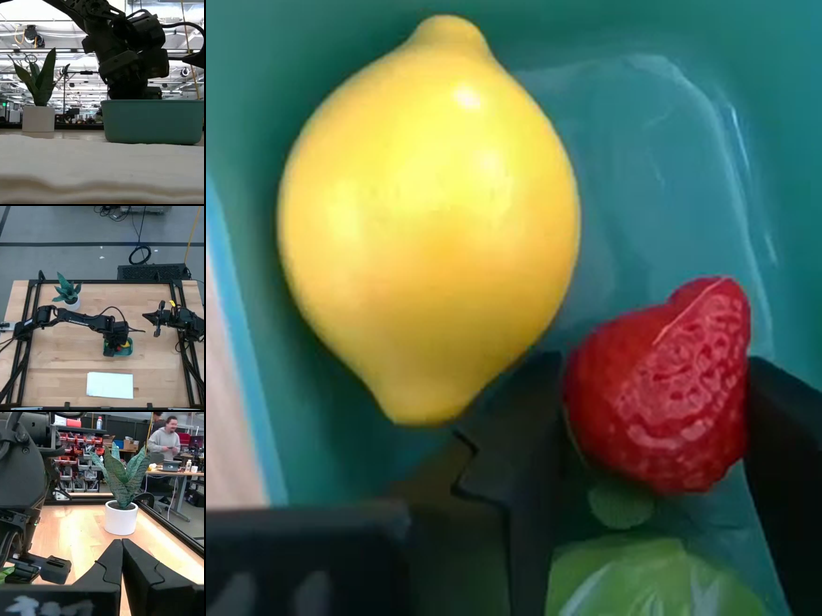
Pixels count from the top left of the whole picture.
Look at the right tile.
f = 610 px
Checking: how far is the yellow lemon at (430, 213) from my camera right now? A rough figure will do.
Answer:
approximately 75mm
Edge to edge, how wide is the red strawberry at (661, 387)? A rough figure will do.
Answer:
approximately 28mm
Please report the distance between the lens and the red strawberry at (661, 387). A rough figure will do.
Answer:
approximately 91mm
